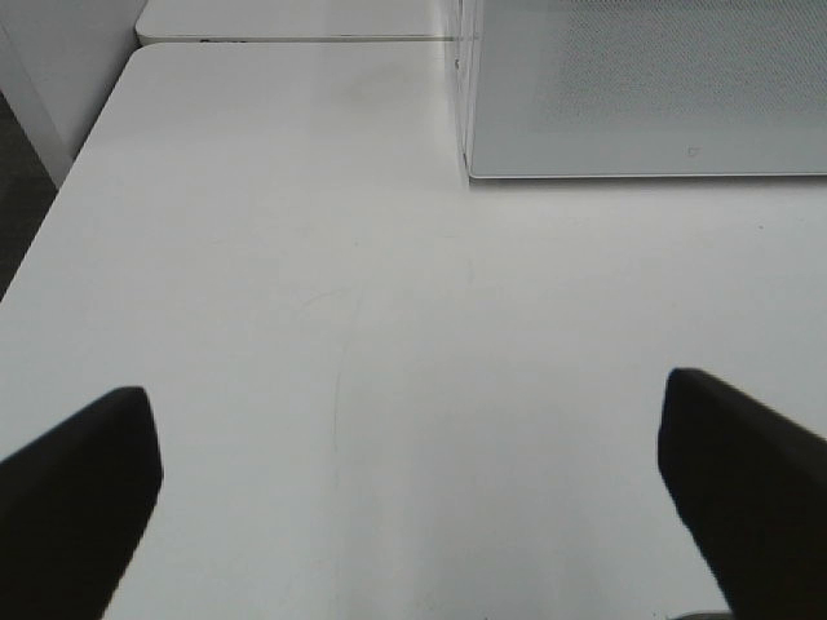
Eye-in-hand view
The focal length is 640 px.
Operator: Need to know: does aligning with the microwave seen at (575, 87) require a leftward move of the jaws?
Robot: nope
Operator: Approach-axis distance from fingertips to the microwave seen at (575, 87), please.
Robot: 38.8 cm
